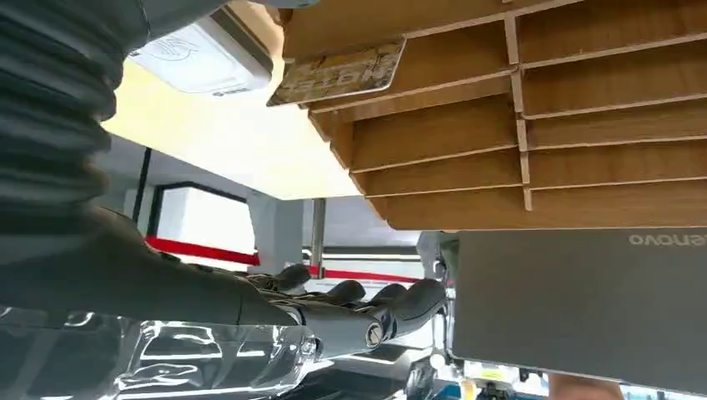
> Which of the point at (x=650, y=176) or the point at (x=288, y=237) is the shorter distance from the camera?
point at (x=650, y=176)
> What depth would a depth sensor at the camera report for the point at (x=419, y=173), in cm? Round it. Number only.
23
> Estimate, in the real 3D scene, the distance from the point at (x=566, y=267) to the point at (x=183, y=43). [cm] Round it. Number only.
35
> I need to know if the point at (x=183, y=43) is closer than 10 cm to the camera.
No.
